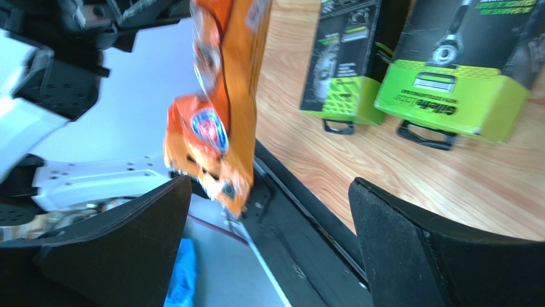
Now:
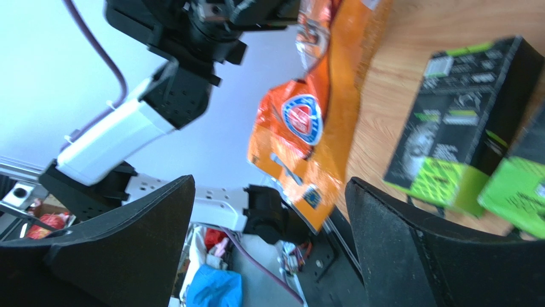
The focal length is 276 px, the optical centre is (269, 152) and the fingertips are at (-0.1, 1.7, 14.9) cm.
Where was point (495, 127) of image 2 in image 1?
[383, 38]
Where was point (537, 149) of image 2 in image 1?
[412, 47]
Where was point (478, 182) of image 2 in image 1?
[374, 90]
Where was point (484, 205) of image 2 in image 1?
[379, 107]
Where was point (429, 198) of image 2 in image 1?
[339, 115]
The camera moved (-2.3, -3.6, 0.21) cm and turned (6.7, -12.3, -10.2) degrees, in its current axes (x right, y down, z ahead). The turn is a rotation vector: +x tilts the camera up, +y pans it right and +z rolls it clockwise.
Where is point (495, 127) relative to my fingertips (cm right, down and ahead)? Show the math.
Match in image 1: (383, 38)
Lens distortion: small
Without the rotation = (383, 38) rotated by (-6.7, 12.3, 10.2) degrees = (472, 91)
Disparity in y = 91 − 127 = -36 px
Pixels from centre = 91 − 152 = -61 px
Depth = (focal length × move down − pixels from centre × move ahead) ÷ disparity = (276 × (-3.6) − (-61) × 0.21) ÷ (-36) = (-993.6 − (-12.81)) ÷ (-36) = -980.79 ÷ (-36) = 27.2 cm
Right of the camera ≈ 22.7 cm
Down from the camera ≈ -2.5 cm
Offset = (right, down, depth) − fingertips = (22.7, -2.5, 27.2) − (-0.1, 1.7, 14.9) = (22.8, -4.2, 12.3) cm
If I closed now, would that point be between the fingertips? no
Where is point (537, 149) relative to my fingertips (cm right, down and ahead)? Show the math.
Match in image 1: (412, 47)
Lens distortion: small
Without the rotation = (412, 47) rotated by (-6.7, 12.3, 10.2) degrees = (507, 105)
Disparity in y = 105 − 149 = -44 px
Pixels from centre = 105 − 152 = -47 px
Depth = (focal length × move down − pixels from centre × move ahead) ÷ disparity = (276 × (-3.6) − (-47) × 0.21) ÷ (-44) = (-993.6 − (-9.87)) ÷ (-44) = -983.73 ÷ (-44) = 22.4 cm
Right of the camera ≈ 22.1 cm
Down from the camera ≈ -0.2 cm
Offset = (right, down, depth) − fingertips = (22.1, -0.2, 22.4) − (-0.1, 1.7, 14.9) = (22.2, -1.9, 7.5) cm
If I closed now, would that point be between the fingertips? no
